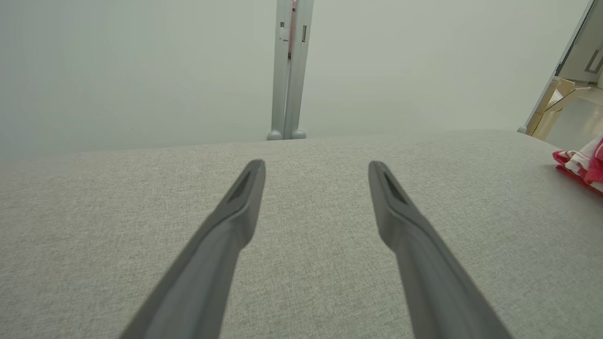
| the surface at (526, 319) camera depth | 18.1 cm |
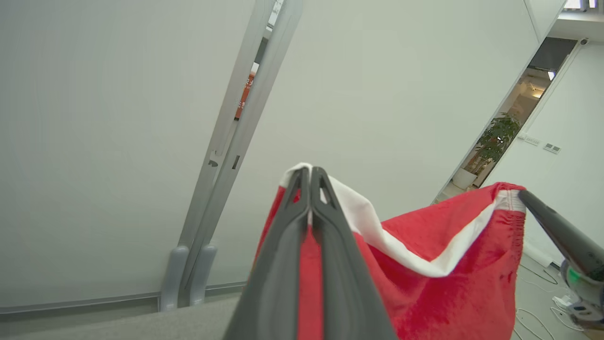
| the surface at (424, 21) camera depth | 57.2 cm |
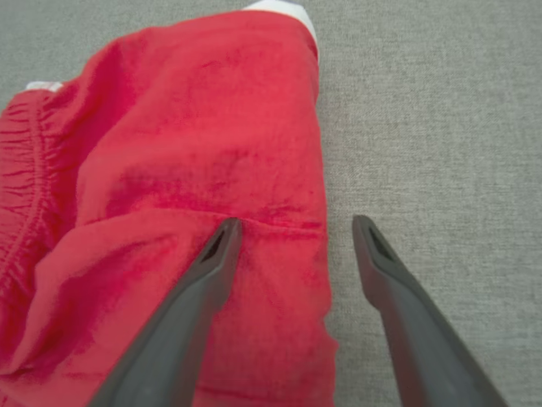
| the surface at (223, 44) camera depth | 10.4 cm |
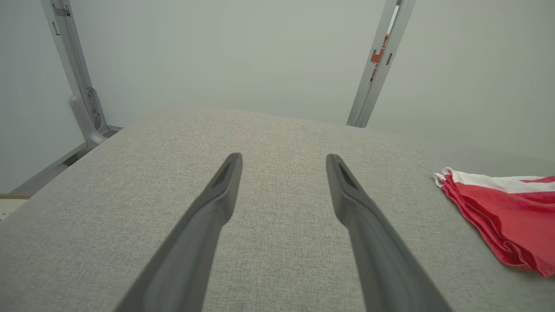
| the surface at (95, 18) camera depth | 65.7 cm |
